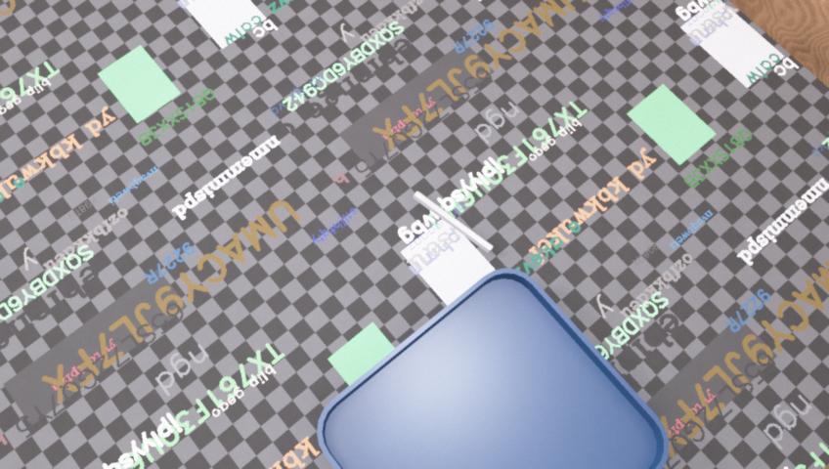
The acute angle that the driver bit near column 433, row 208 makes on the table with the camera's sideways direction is 38 degrees.
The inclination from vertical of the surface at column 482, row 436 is 90 degrees.
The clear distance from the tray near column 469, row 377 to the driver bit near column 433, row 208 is 2.0 cm.
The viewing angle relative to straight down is 18 degrees.
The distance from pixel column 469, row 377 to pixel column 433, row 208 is 14.7 cm.
